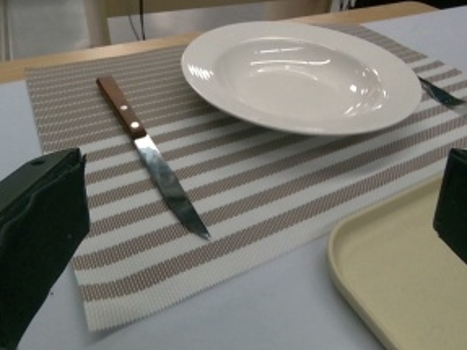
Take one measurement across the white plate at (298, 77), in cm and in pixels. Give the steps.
Actual size: about 20.6 cm
Edge pixels: (182, 55), (419, 102)
Apparent size = sqrt((419 - 182)^2 + (102 - 55)^2) = 242 px
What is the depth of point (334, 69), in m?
0.371
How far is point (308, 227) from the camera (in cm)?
22.5
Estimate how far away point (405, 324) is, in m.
0.179
